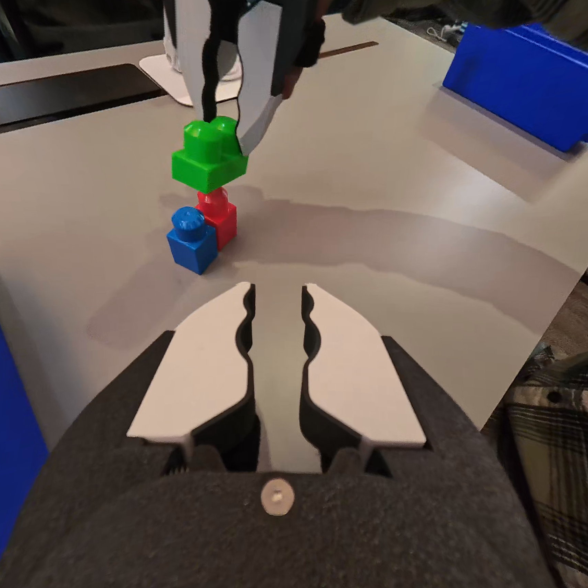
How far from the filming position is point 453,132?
506mm

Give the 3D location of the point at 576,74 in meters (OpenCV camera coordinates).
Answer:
(0.430, -0.335, 0.466)

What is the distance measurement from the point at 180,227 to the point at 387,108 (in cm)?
47.3

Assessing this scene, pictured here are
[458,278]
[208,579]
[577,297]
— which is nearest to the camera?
[208,579]

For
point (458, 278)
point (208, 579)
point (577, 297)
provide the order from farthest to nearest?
point (577, 297)
point (458, 278)
point (208, 579)

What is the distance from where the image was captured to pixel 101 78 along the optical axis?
0.424 meters

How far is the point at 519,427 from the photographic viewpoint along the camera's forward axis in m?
0.315

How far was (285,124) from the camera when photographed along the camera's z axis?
1.435 ft

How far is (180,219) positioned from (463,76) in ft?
2.122

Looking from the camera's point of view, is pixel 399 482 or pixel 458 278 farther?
pixel 458 278

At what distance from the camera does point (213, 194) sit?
24.8 cm

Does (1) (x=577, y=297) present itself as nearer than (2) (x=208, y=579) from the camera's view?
No

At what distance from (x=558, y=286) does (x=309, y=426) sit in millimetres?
408

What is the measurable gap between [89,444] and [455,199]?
467 mm

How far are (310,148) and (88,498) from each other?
0.447 meters

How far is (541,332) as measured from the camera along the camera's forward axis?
0.302 m

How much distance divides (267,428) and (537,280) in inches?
13.96

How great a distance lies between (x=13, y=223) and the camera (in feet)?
0.861

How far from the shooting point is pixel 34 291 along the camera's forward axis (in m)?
0.231

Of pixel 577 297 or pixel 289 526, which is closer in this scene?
pixel 289 526

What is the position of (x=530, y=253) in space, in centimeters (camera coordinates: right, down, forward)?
(29.4, -5.0, 36.7)

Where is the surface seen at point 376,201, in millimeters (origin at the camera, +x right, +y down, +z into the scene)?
(105, -119, 373)

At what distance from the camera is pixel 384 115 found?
49.9 cm
